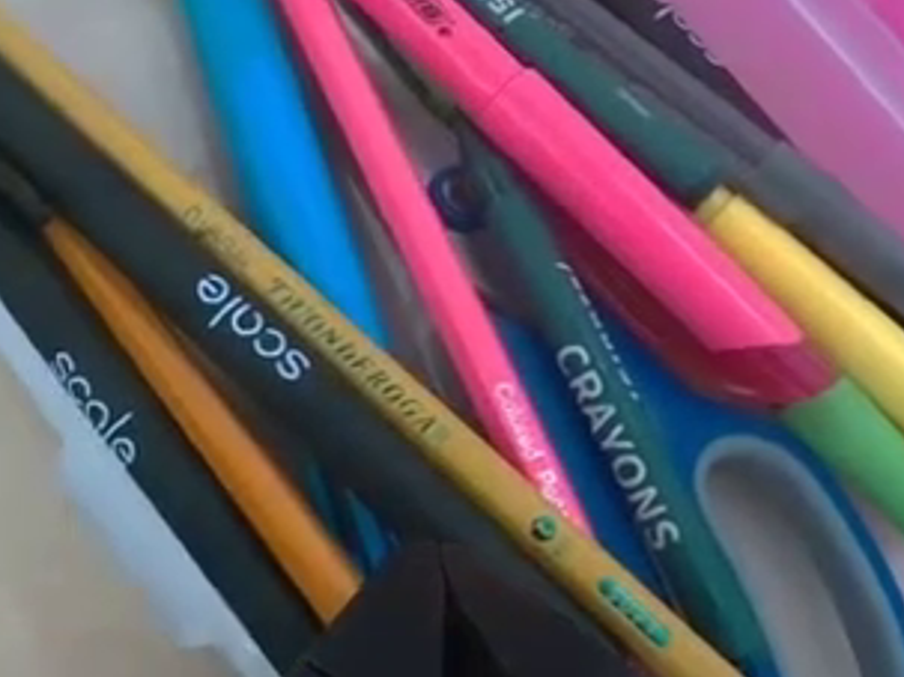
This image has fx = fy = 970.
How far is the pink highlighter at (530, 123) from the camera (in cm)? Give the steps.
Real size ≈ 1.1 cm
Endpoints: (503, 151), (560, 94)
Apparent size = sqrt((560 - 503)^2 + (151 - 94)^2) = 81 px
Distance = focal length * real size / apparent size = 970 * 1.1 / 81 = 13.2 cm
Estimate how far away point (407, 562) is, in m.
0.099
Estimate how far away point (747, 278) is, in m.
0.133
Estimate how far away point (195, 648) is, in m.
0.133
